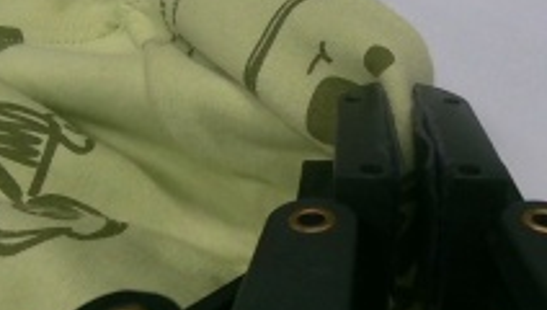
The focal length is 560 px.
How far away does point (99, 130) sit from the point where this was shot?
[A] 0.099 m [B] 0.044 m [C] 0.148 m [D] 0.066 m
C
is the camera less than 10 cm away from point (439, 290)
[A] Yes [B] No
A
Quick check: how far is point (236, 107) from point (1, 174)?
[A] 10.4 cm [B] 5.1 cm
B
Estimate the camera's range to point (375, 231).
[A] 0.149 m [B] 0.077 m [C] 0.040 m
B
